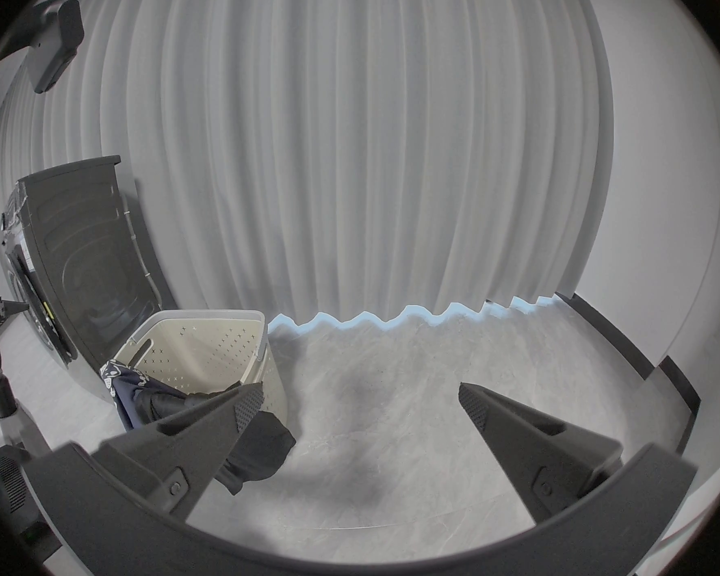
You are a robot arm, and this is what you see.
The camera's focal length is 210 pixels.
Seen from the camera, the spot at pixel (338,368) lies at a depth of 76.7 centimetres.
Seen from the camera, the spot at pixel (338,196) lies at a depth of 67.5 centimetres.
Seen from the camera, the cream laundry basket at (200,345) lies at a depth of 52.5 centimetres.
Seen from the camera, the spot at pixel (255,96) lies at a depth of 50.5 centimetres.
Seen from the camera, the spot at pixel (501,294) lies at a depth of 99.6 centimetres.
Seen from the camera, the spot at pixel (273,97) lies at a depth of 47.2 centimetres.
